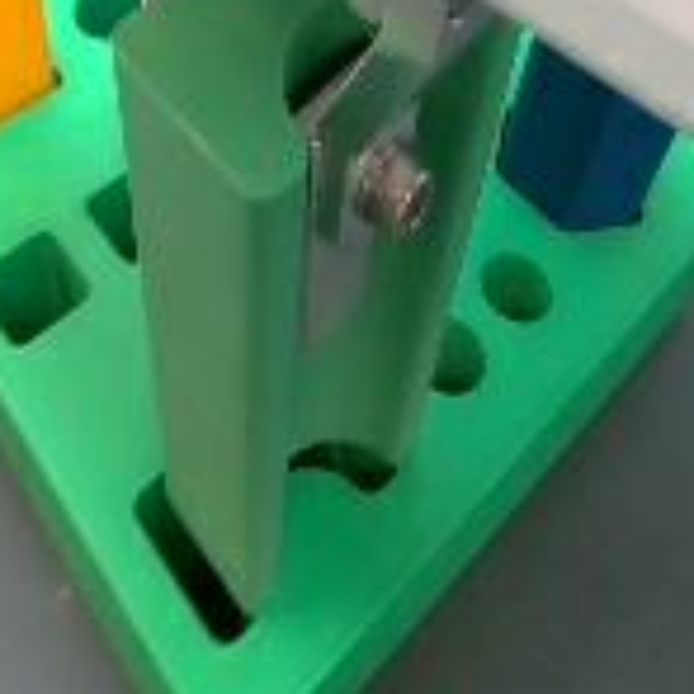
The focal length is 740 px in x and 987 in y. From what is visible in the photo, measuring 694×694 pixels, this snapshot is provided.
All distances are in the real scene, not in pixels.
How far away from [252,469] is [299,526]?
0.046m

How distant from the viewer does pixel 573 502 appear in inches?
10.25

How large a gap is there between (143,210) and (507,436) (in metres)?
0.119

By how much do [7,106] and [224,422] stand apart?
0.498ft

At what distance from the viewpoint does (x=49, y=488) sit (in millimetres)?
184

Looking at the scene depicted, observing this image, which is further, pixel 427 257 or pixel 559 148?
pixel 559 148

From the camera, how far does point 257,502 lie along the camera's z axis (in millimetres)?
148

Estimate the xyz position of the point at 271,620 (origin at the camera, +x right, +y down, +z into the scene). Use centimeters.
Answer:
(-1.8, 4.9, 17.1)

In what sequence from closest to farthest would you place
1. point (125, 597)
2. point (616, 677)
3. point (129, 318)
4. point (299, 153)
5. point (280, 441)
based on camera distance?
point (299, 153), point (280, 441), point (125, 597), point (129, 318), point (616, 677)

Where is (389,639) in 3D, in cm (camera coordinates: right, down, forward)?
(1.2, 6.1, 20.7)

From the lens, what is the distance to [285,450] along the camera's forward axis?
14.6cm

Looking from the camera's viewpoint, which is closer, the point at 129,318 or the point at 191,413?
the point at 191,413

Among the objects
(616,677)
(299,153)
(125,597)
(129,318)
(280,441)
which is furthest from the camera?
(616,677)

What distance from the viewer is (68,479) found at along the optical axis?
18.0 cm

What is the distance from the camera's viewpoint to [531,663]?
0.231 m

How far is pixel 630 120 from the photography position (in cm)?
22.7

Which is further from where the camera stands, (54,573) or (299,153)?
(54,573)

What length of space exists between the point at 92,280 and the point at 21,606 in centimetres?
7.8

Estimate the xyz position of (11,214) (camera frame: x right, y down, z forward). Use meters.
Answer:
(-0.104, -0.031, 0.219)

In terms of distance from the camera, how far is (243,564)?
0.527 feet

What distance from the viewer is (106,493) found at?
0.180 metres

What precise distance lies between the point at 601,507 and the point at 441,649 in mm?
72

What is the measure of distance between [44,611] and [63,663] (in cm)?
1.4
